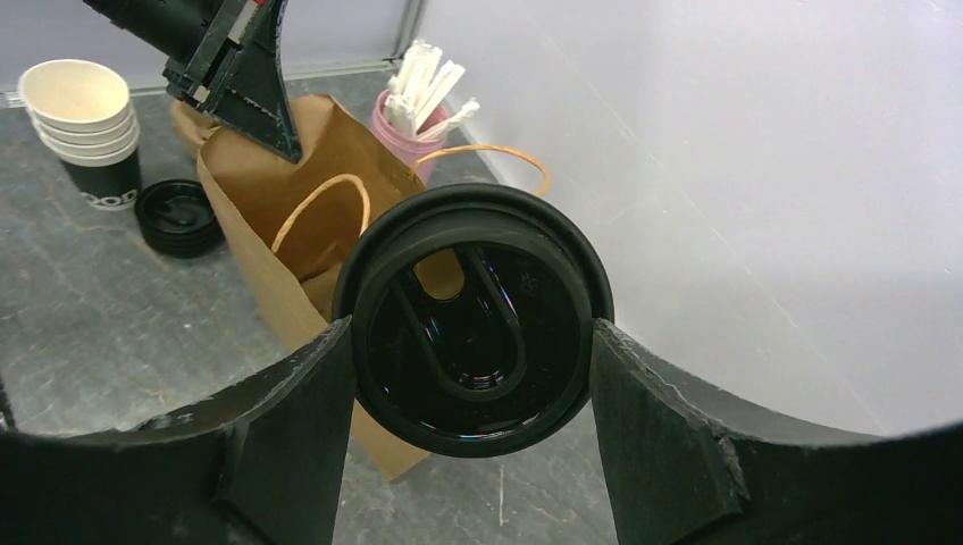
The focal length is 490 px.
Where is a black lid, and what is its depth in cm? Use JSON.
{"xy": [182, 233], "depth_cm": 56.9}
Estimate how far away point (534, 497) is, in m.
0.611
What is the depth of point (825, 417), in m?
0.617
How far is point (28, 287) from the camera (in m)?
0.522
